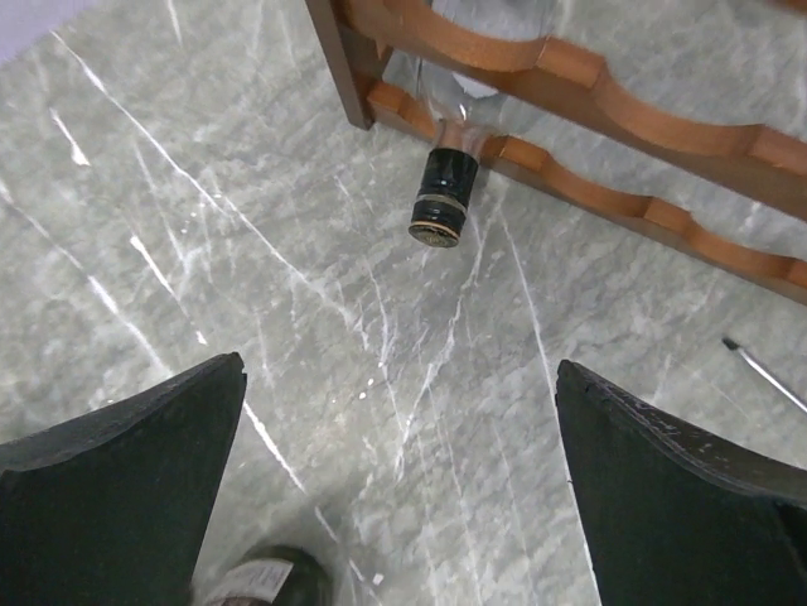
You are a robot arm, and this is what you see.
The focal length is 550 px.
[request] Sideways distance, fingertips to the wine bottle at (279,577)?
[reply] Maybe 7.4 cm left.
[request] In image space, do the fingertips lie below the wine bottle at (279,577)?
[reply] No.
